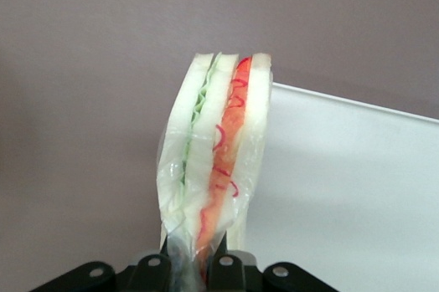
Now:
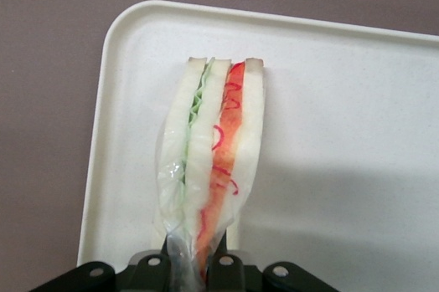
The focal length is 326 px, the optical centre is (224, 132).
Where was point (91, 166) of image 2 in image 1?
hidden
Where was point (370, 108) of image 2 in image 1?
[346, 140]
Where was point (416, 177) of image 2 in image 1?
[366, 177]
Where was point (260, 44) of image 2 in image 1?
[291, 101]
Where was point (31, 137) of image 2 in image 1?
[146, 145]
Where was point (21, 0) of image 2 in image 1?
[146, 60]
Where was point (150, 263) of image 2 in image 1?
on the gripper
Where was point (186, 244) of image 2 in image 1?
moved
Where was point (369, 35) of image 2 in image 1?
[349, 101]
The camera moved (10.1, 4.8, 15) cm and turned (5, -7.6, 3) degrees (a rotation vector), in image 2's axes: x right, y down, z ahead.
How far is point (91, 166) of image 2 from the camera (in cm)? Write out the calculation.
Match in image 1: hidden, so can't triangulate
Estimated depth: about 21.4 cm
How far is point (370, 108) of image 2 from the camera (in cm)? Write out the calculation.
Match in image 1: (346, 140)
Lens distortion: small
With the camera's turn undone = (346, 140) rotated by (-5, 7.6, -3) degrees = (400, 162)
Shift in y = 162 - 108 = 54 px
Pixels from centre = 162 - 132 = 30 px
Depth = (focal length * move down - pixels from centre * move ahead) / shift = (326 * 4.8 - 30 * 15) / 54 = (1564.8 - 450) / 54 = 1114.8 / 54 = 20.6 cm
